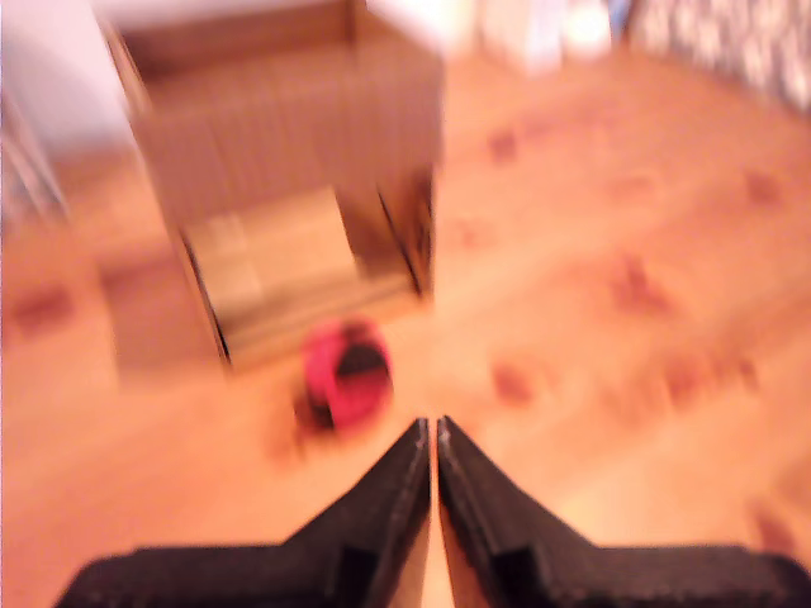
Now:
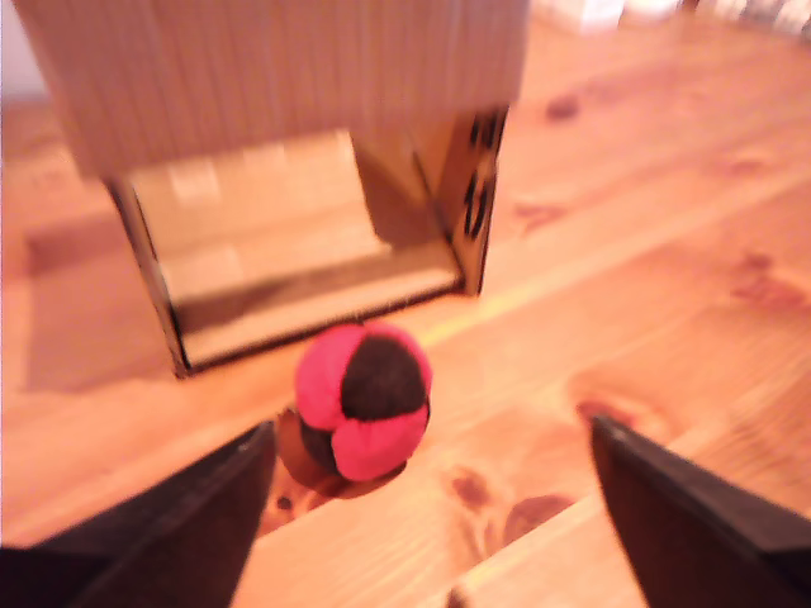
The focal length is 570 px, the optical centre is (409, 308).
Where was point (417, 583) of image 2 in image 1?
hidden
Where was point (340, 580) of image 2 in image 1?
hidden
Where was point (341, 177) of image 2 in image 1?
[329, 218]
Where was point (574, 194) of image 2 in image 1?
[507, 219]
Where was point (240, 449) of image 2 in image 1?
on the gripper
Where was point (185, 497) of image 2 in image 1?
on the gripper
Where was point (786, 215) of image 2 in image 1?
[664, 231]
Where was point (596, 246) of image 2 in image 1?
[519, 260]
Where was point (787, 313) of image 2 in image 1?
[649, 306]
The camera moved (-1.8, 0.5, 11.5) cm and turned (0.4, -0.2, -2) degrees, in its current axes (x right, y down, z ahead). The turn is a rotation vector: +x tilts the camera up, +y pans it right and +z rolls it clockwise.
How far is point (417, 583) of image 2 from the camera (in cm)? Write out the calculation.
Match in image 1: hidden, so can't triangulate
Depth: about 19.1 cm
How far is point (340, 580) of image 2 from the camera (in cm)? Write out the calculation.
Match in image 1: hidden, so can't triangulate
Depth: about 19.1 cm
